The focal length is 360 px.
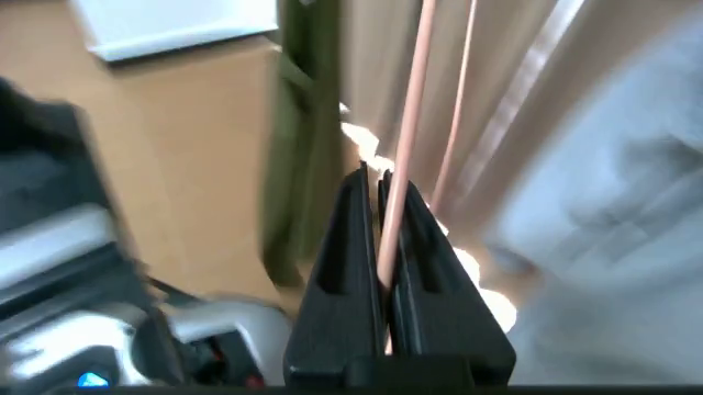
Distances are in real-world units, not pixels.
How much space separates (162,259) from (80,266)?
82.3 centimetres

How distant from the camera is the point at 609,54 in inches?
22.43

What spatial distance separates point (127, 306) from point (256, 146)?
43.23 inches

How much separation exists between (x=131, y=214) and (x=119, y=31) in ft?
2.901

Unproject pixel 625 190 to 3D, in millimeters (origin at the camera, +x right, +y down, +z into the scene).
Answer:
(279, -8, 354)

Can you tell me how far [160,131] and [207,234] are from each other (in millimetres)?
548

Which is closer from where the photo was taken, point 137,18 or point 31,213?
point 31,213

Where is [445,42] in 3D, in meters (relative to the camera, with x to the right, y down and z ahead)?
(0.230, -0.372, 0.841)

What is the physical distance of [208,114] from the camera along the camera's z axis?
1.492 m

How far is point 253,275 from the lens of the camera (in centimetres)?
109.9

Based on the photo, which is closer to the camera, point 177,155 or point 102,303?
point 102,303

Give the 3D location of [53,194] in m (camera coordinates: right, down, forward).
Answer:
(-0.346, -0.004, 0.410)

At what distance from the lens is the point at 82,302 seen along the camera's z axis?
368mm

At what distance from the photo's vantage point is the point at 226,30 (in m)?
1.753

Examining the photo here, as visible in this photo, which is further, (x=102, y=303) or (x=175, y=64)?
(x=175, y=64)

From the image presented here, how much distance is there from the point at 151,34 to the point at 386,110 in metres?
1.197

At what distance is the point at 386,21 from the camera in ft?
3.216

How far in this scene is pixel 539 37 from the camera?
64.3 cm

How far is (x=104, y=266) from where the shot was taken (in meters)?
0.381

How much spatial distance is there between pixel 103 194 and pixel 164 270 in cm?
77.6

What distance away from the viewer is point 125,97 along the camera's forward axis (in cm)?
152.5
